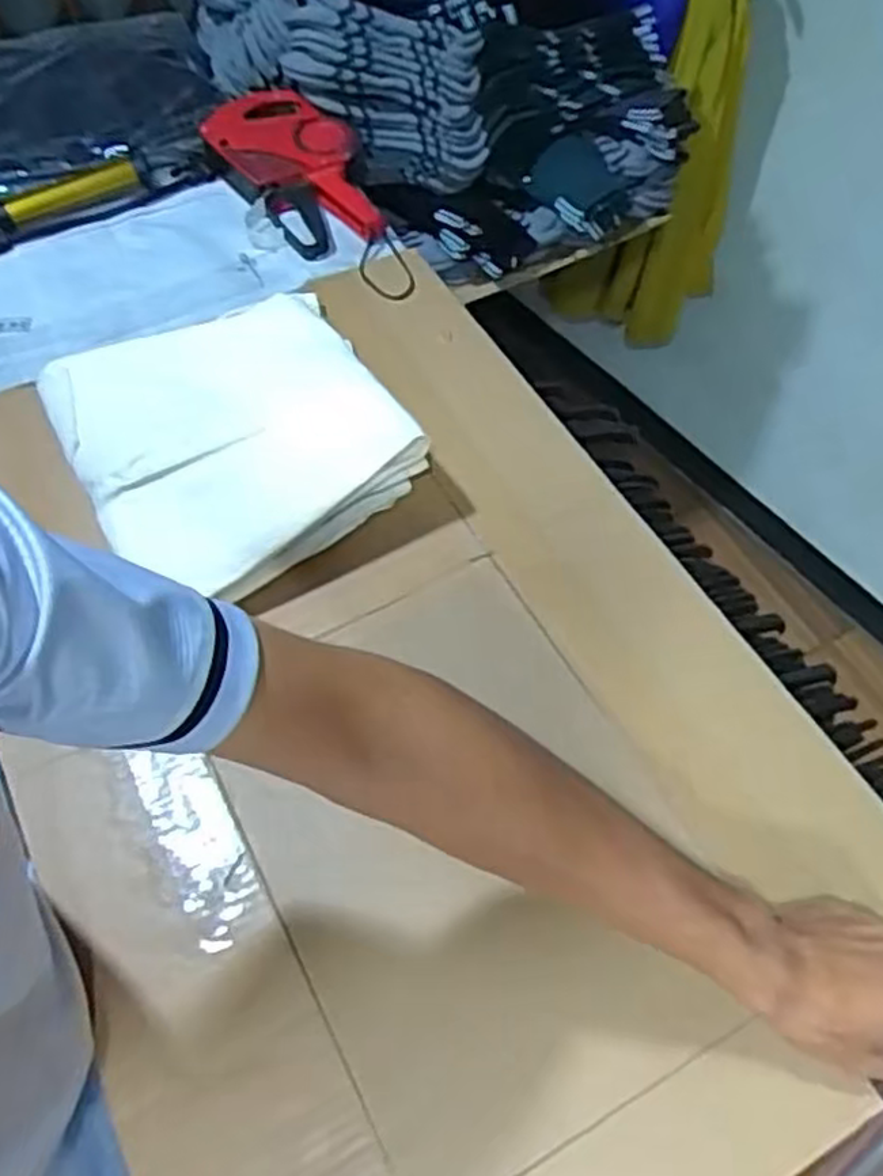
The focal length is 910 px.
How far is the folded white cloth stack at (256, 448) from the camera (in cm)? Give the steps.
Edge pixels: (100, 530), (384, 387)
Real span: about 25.3 cm
Apparent span = sqrt((384 - 100)^2 + (530 - 387)^2) = 318 px
Distance = focal length * real span / apparent span = 910 * 25.3 / 318 = 72.4 cm
